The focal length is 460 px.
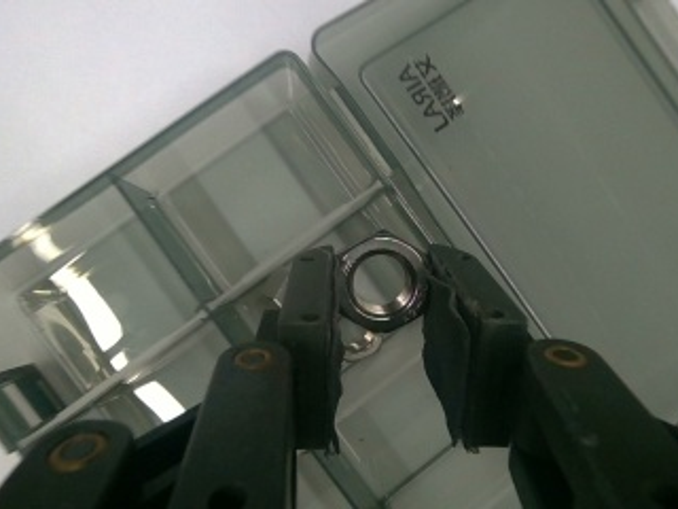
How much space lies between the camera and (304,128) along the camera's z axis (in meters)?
0.17

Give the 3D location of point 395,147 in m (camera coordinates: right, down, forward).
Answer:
(0.019, -0.036, 0.154)

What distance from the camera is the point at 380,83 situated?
0.16 metres

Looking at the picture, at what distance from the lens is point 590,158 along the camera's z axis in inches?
6.72

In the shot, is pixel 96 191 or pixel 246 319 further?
pixel 246 319

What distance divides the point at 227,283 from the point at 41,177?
7.7cm

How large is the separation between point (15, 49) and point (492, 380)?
7.58 inches

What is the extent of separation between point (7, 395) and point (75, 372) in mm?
30

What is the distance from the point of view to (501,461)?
0.18 m

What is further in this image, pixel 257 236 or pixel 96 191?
pixel 257 236

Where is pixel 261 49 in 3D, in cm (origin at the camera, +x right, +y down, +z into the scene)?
(-2.9, -7.6, 17.1)

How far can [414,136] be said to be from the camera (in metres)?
0.16

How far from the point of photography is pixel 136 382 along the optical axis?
0.17 metres

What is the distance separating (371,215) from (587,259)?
0.269 feet

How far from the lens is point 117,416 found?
16.4 cm

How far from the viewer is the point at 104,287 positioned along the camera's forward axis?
0.17m

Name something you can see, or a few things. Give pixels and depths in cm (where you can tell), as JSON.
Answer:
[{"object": "metal nut", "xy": [382, 278]}, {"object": "open lid", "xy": [579, 200], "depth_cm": 17.0}]
